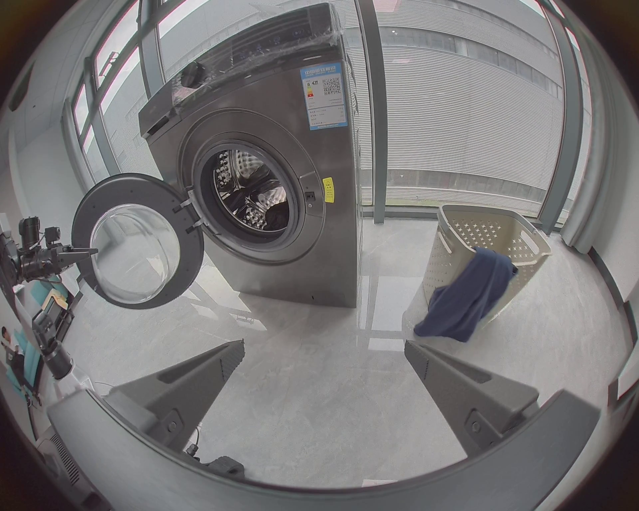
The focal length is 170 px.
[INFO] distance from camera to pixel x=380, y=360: 49.9 centimetres
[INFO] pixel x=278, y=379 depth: 49.7 centimetres
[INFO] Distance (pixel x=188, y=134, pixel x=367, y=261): 84.5 centimetres
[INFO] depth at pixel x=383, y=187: 91.5 centimetres
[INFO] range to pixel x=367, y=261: 84.7 centimetres
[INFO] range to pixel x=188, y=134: 30.3 centimetres
